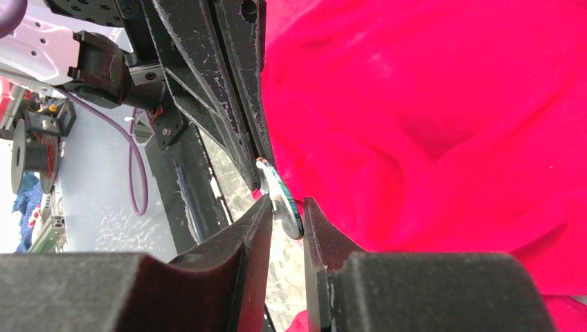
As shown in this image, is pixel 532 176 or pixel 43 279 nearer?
pixel 43 279

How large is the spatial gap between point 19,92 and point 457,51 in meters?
1.440

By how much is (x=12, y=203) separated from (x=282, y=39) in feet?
4.427

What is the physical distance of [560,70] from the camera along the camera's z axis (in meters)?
0.206

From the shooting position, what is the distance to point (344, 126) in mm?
299

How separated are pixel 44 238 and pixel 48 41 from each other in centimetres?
61.0

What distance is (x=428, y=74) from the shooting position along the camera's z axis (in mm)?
261

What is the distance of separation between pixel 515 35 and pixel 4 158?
1.717 meters

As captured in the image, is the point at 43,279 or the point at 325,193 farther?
the point at 325,193

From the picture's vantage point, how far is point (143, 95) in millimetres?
471

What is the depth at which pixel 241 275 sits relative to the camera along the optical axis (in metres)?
0.069

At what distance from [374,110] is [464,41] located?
9.1 centimetres

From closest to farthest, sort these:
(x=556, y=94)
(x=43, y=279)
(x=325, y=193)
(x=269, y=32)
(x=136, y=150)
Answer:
(x=43, y=279), (x=556, y=94), (x=325, y=193), (x=269, y=32), (x=136, y=150)

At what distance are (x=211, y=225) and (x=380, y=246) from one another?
0.270 meters

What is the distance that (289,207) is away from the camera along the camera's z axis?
132 millimetres

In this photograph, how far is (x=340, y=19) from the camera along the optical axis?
12.18 inches

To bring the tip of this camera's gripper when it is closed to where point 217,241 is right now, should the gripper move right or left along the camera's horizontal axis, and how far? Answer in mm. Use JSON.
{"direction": "left", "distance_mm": 18}

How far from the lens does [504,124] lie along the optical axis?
0.716 ft

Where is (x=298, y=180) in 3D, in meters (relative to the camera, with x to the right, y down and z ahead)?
(0.000, 0.017, 0.312)

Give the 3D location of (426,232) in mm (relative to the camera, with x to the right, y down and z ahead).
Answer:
(90, 48, 211)

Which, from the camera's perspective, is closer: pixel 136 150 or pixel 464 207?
pixel 464 207

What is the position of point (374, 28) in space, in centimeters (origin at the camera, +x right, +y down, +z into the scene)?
(7.4, -13.4, 29.4)

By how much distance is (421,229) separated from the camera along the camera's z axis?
0.212 m

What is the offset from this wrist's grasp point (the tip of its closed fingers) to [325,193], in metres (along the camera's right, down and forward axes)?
(0.032, 0.010, 0.152)

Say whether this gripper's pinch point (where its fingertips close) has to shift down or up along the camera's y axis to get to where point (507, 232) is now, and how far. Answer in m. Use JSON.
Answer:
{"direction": "down", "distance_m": 0.025}

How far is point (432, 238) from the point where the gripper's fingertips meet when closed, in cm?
12.1

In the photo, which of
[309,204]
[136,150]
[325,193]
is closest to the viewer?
[309,204]
